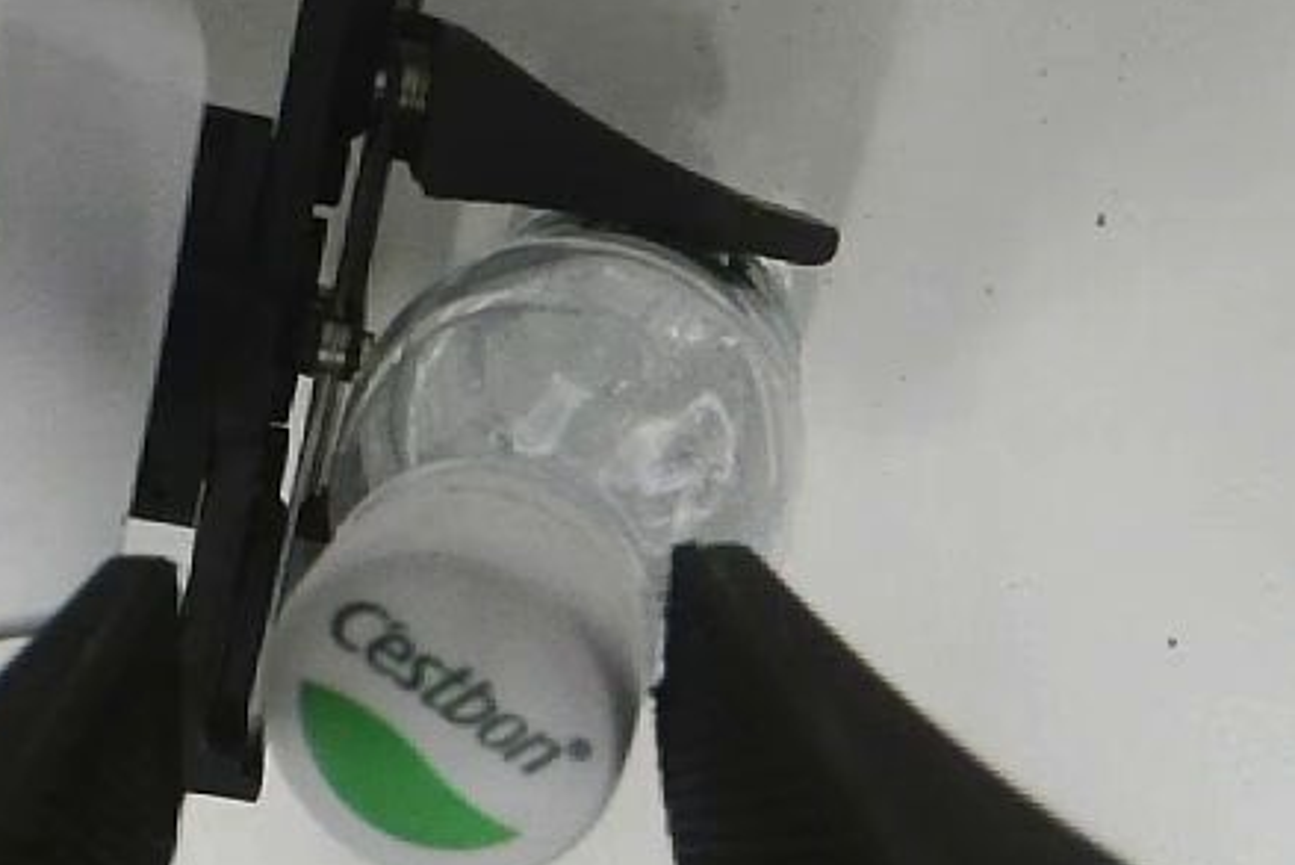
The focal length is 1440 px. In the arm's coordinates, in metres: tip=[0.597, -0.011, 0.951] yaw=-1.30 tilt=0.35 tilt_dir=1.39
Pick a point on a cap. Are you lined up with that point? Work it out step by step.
Cap: at (449, 712)
Spot straight below the gripper: (427, 657)
Error right in the picture ≈ 0.004 m
Error up in the picture ≈ 0.000 m
Picture right, in the arm's axes = (cos(yaw), sin(yaw)) = (cos(-1.30), sin(-1.30)) = (0.267, -0.964)
Picture up, in the arm's axes = (-sin(yaw), cos(yaw)) = (0.964, 0.267)
Move = error right × picture right + error up × picture up = 0.004 × (0.267, -0.964) + 0.000 × (0.964, 0.267) = (0.001, -0.004) m
New position = tip + move = (0.597, -0.011) + (0.001, -0.004) = (0.598, -0.015) m
Distance to move = √(0.001² + (-0.004)²) = 0.004 m
Lined up (within 0.02 m)? 0.004 < 0.02, so yes
